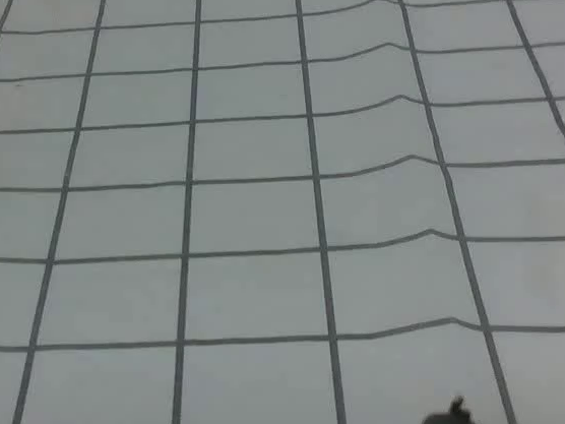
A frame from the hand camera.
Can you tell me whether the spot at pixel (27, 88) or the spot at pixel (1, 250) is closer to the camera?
The spot at pixel (1, 250).
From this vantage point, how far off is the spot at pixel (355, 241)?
32.0 cm.
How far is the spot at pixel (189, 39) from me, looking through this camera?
42.8 cm.
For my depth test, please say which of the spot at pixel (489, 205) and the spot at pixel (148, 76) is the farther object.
The spot at pixel (148, 76).
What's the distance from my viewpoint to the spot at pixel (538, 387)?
27.1 cm.
